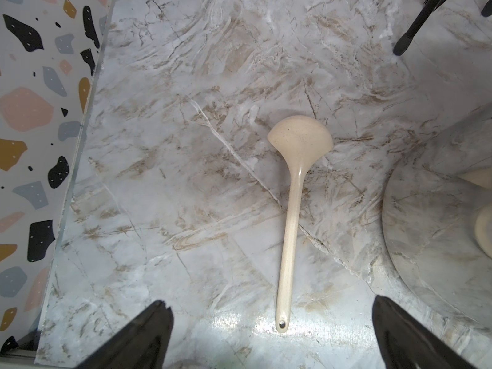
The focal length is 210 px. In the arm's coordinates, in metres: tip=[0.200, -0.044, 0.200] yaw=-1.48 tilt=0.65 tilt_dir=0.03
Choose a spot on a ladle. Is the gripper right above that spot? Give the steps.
Ladle: pixel (292, 223)
Where the gripper would land: (267, 258)
Error right in the image ≈ 0.032 m
Error up in the image ≈ 0.042 m
Image right, in the arm's axes = (cos(yaw), sin(yaw)) = (cos(-1.48), sin(-1.48)) = (0.091, -0.996)
Image up, in the arm's axes = (-sin(yaw), cos(yaw)) = (0.996, 0.091)
Move = error right × image right + error up × image up = 0.032 × (0.091, -0.996) + 0.042 × (0.996, 0.091) = (0.045, -0.028) m
Target = tip + move = (0.200, -0.044) + (0.045, -0.028) = (0.245, -0.072) m
Length of the move = √(0.045² + (-0.028)²) = 0.053 m
Lined up (within 0.02 m)? 0.053 ≥ 0.02, so no
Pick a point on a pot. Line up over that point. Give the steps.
Pot: pixel (443, 207)
Where the gripper would land: (267, 258)
Error right in the image ≈ 0.161 m
Error up in the image ≈ 0.053 m
Image right, in the arm's axes = (cos(yaw), sin(yaw)) = (cos(-1.48), sin(-1.48)) = (0.091, -0.996)
Image up, in the arm's axes = (-sin(yaw), cos(yaw)) = (0.996, 0.091)
Move = error right × image right + error up × image up = 0.161 × (0.091, -0.996) + 0.053 × (0.996, 0.091) = (0.067, -0.156) m
Target = tip + move = (0.200, -0.044) + (0.067, -0.156) = (0.267, -0.200) m
Length of the move = √(0.067² + (-0.156)²) = 0.170 m
Lined up before moving (within 0.02 m)? 0.170 ≥ 0.02, so no
